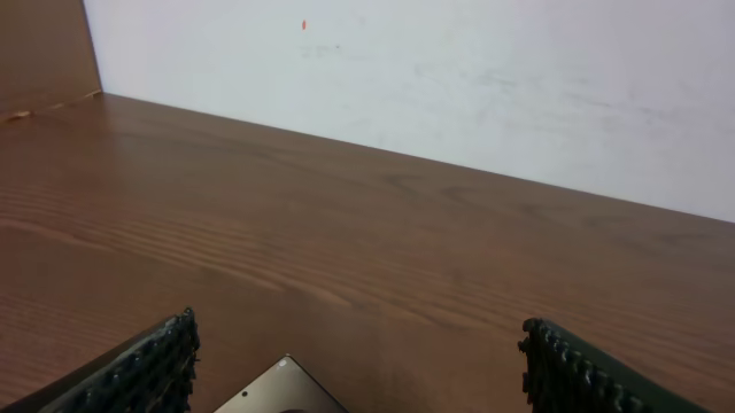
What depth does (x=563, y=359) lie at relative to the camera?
7.8 cm

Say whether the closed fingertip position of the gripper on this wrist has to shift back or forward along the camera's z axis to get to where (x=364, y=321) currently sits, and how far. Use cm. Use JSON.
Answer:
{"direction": "forward", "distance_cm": 21.0}

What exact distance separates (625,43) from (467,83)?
0.212m

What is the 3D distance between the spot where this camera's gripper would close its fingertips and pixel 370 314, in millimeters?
226

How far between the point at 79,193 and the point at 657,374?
0.568 meters

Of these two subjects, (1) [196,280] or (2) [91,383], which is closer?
(2) [91,383]

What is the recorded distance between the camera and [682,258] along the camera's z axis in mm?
481

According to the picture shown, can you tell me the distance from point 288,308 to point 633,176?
0.581 meters

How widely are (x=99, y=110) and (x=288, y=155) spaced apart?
300 mm

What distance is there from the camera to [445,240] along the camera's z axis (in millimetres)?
425

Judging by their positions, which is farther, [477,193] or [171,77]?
[171,77]

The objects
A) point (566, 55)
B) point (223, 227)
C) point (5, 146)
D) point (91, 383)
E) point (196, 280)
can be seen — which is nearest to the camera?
point (91, 383)

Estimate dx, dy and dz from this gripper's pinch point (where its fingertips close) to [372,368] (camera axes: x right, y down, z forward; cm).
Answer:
(0.3, 8.4, 17.6)

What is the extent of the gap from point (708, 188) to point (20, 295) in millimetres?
862

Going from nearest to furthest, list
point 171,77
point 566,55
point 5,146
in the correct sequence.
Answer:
point 5,146 < point 566,55 < point 171,77

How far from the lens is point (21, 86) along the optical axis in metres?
0.495

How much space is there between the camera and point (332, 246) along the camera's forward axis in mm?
380

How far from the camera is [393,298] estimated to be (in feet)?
1.096

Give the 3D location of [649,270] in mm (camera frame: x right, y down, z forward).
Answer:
(337, 76, 446)

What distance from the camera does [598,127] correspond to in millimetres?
558

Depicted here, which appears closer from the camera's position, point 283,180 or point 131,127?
point 283,180

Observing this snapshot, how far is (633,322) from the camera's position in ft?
1.185

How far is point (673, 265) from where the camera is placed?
463 millimetres

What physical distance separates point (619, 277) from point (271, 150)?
1.549ft

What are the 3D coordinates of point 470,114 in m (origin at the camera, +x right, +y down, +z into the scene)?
(0.152, -0.142, 0.568)

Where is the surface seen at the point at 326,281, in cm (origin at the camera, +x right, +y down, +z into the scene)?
(-3.9, 6.7, 33.8)

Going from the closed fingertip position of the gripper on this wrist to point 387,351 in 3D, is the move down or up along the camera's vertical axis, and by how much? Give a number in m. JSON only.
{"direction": "down", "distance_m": 0.077}
